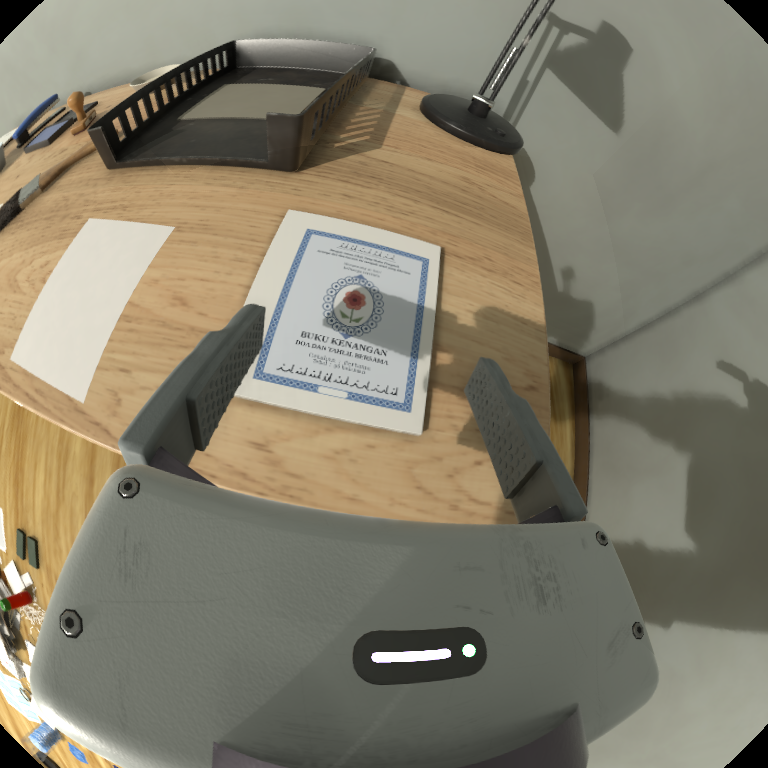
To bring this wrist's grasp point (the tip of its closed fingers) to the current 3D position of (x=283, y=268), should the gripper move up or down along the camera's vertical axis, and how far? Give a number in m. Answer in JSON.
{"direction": "up", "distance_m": 0.062}

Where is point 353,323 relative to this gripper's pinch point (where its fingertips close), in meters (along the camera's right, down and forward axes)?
(-0.014, -0.022, 0.046)

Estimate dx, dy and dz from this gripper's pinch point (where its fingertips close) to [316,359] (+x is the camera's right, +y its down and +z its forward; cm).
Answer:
(-3.4, 0.1, 3.4)

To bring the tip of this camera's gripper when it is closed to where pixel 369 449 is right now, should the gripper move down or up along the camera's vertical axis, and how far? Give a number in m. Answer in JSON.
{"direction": "down", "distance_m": 0.054}

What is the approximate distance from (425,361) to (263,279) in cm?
12.0

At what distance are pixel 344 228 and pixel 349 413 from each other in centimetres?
14.0

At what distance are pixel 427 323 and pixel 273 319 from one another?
0.100 m

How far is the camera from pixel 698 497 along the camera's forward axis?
0.507 metres

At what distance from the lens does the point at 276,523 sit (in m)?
0.041

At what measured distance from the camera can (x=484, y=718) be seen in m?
0.022

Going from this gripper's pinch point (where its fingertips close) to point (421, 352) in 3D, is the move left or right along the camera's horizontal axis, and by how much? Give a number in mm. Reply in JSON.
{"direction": "right", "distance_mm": 29}

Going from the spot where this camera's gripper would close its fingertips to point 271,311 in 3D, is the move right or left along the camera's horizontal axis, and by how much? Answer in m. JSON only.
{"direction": "left", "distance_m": 0.065}

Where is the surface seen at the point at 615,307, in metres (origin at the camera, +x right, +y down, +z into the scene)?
(0.775, -0.256, 0.811)

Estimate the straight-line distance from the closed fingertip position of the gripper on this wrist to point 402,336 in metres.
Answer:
0.056

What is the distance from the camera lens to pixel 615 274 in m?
0.681

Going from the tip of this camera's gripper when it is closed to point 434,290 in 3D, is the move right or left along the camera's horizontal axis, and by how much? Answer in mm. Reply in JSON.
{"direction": "right", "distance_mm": 42}

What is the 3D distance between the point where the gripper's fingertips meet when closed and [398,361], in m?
0.047

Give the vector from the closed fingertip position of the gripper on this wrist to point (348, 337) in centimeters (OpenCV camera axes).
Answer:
(-1.6, -1.3, 4.2)

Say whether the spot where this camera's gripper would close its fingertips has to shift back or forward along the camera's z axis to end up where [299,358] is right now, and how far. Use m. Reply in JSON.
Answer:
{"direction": "forward", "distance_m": 0.032}

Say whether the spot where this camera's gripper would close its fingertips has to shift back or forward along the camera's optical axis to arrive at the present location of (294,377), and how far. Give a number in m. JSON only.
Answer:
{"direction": "forward", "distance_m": 0.028}
